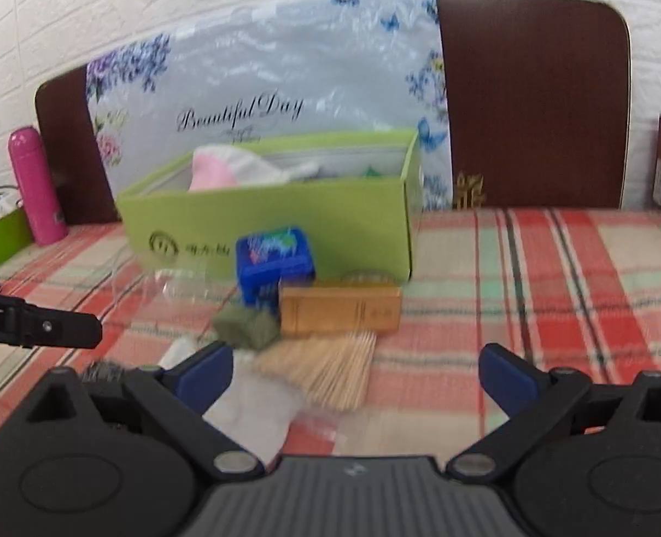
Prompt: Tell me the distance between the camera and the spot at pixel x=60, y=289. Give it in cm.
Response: 39.9

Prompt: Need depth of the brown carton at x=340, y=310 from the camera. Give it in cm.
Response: 26.4

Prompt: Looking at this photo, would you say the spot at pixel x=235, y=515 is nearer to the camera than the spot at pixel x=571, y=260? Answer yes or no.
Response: Yes.

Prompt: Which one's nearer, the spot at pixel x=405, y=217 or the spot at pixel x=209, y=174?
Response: spot at pixel x=405, y=217

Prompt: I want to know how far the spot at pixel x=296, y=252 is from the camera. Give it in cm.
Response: 28.0

